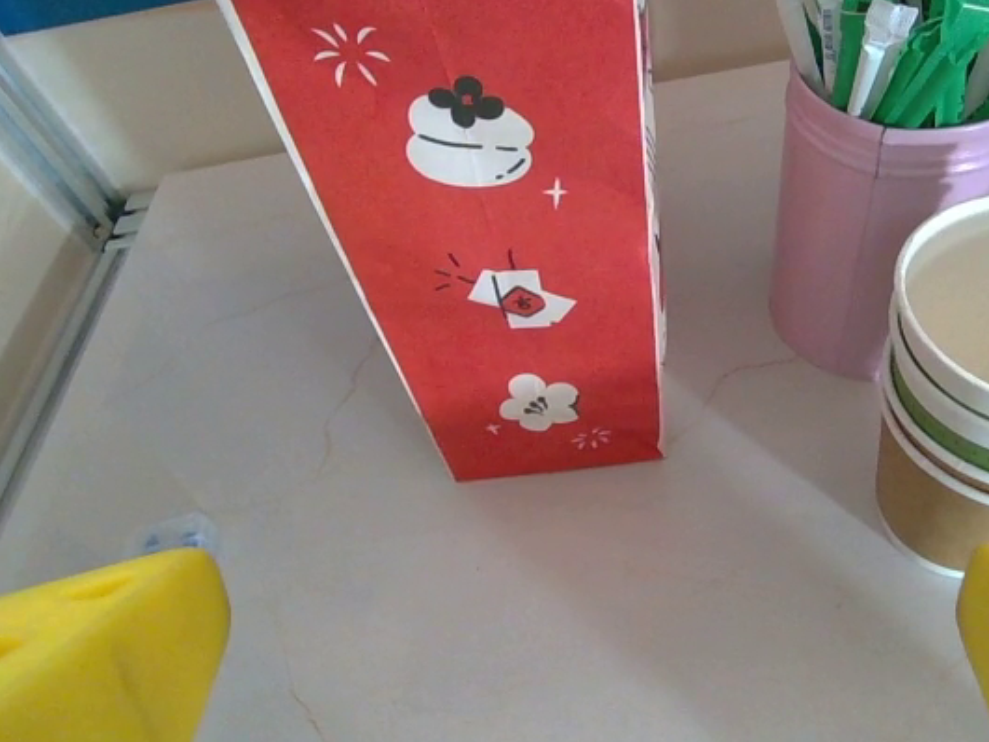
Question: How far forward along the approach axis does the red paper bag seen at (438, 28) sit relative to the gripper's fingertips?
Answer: 5.5 inches

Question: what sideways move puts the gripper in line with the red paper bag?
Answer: 1.6 inches left

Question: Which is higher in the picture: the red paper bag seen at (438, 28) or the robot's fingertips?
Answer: the red paper bag seen at (438, 28)

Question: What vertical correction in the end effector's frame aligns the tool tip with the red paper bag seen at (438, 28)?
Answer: 2.2 inches up

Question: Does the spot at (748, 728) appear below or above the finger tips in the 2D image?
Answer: below

